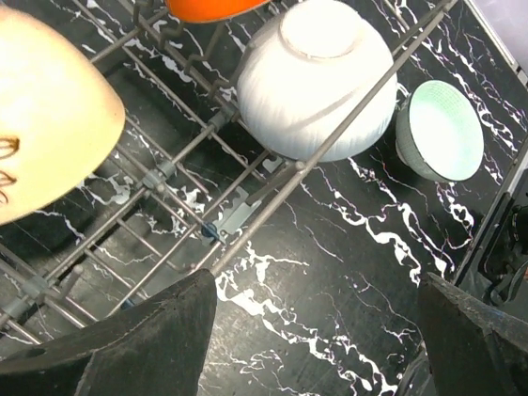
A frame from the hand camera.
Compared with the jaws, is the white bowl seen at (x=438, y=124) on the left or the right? right
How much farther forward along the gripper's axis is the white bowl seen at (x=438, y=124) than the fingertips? 30.7 cm
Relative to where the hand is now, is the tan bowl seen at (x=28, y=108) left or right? left
